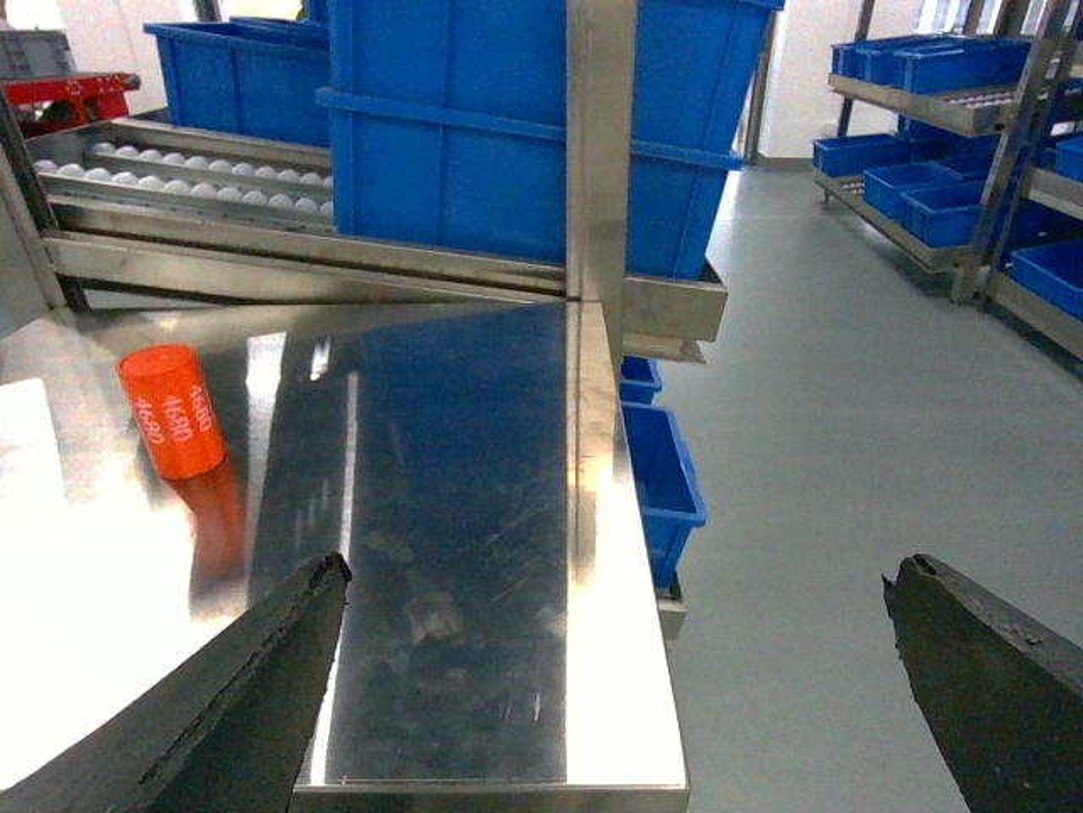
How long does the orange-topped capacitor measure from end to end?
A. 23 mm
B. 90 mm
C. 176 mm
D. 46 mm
B.
